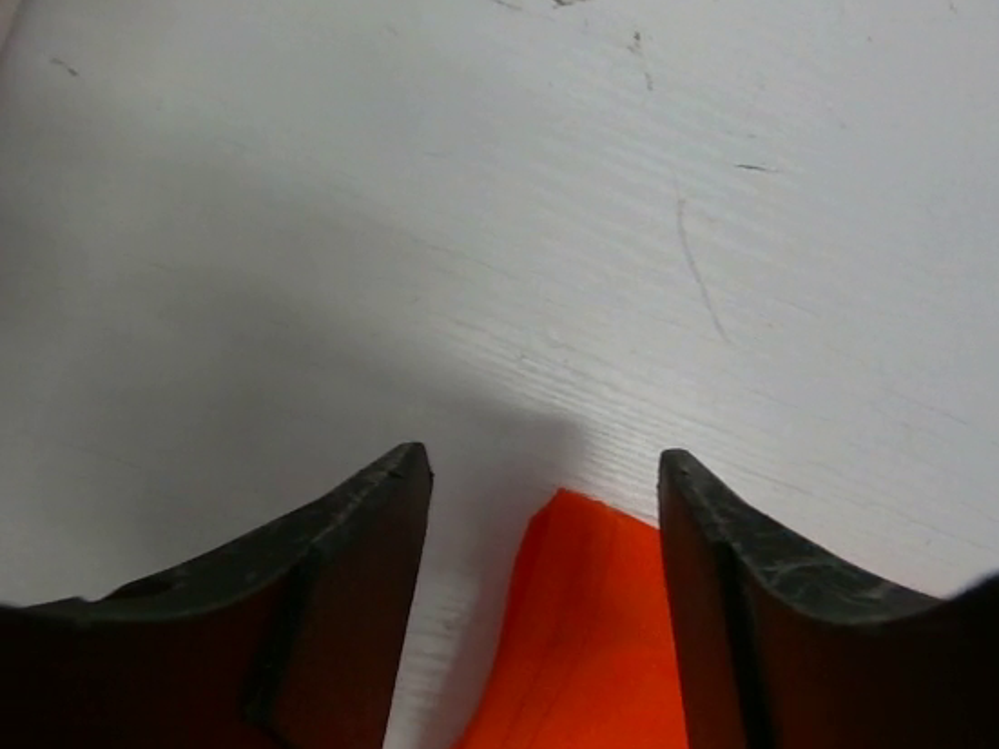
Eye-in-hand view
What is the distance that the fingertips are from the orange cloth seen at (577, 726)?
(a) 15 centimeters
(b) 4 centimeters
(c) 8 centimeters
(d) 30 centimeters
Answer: c
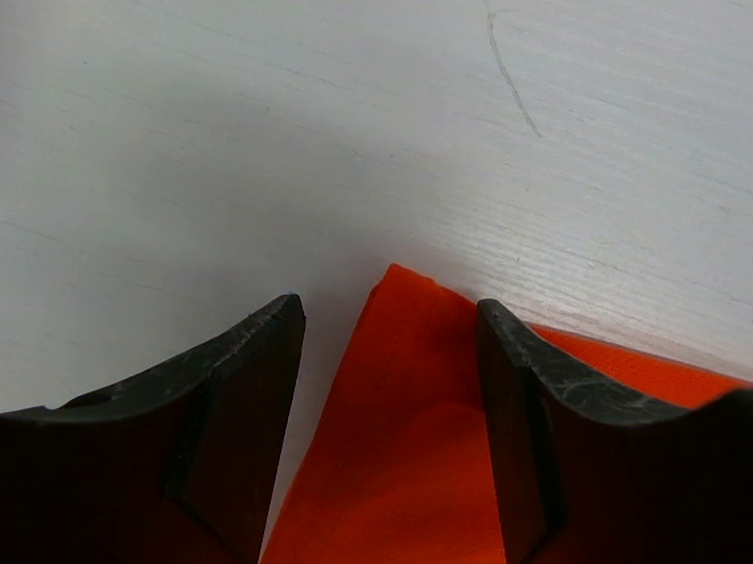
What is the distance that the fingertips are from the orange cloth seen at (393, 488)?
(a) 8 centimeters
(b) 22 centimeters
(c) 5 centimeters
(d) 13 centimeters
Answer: c
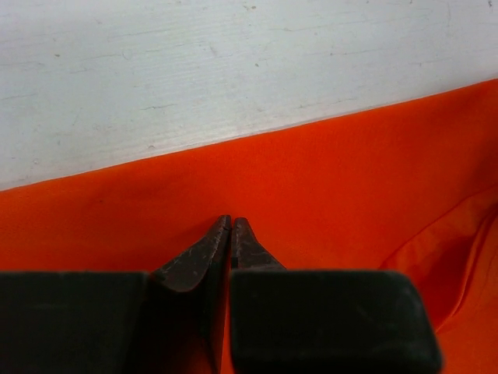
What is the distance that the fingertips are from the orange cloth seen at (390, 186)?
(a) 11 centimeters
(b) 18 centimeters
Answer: a
